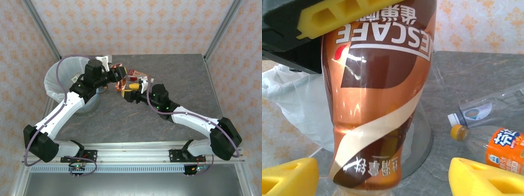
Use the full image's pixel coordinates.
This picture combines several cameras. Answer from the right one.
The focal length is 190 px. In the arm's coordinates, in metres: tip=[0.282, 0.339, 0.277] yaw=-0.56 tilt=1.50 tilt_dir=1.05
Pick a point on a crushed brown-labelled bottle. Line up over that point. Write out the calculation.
Crushed brown-labelled bottle: pixel (377, 102)
Going straight down, the gripper lands at: (384, 166)
Offset right in the picture ~ 0.016 m (measured in the arm's xy plane; from this camera angle, the point appears left of the landing spot)
Offset up in the picture ~ -0.003 m
Picture right, in the arm's axes = (cos(yaw), sin(yaw)) = (cos(-0.56), sin(-0.56)) = (0.847, -0.531)
Picture up, in the arm's axes = (-sin(yaw), cos(yaw)) = (0.531, 0.847)
Move = offset right * picture right + offset up * picture up = 0.016 * (0.847, -0.531) + (-0.003) * (0.531, 0.847) = (0.012, -0.011) m
Goal = tip + move = (0.282, 0.339) + (0.012, -0.011) = (0.294, 0.328) m
Distance to move = sqrt(0.012**2 + (-0.011)**2) = 0.016 m
Lined up before the move (within 0.02 m)? 0.016 < 0.02, so yes
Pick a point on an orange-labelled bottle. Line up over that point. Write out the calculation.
Orange-labelled bottle: pixel (510, 148)
Going straight down, the gripper lands at: (384, 166)
Offset right in the picture ~ 0.105 m
Offset up in the picture ~ 0.127 m
Picture right, in the arm's axes = (cos(yaw), sin(yaw)) = (cos(-0.56), sin(-0.56)) = (0.847, -0.531)
Picture up, in the arm's axes = (-sin(yaw), cos(yaw)) = (0.531, 0.847)
Move = offset right * picture right + offset up * picture up = 0.105 * (0.847, -0.531) + 0.127 * (0.531, 0.847) = (0.156, 0.052) m
Goal = tip + move = (0.282, 0.339) + (0.156, 0.052) = (0.438, 0.391) m
Distance to move = sqrt(0.156**2 + 0.052**2) = 0.164 m
Lined up before the move (within 0.02 m)? 0.164 >= 0.02, so no
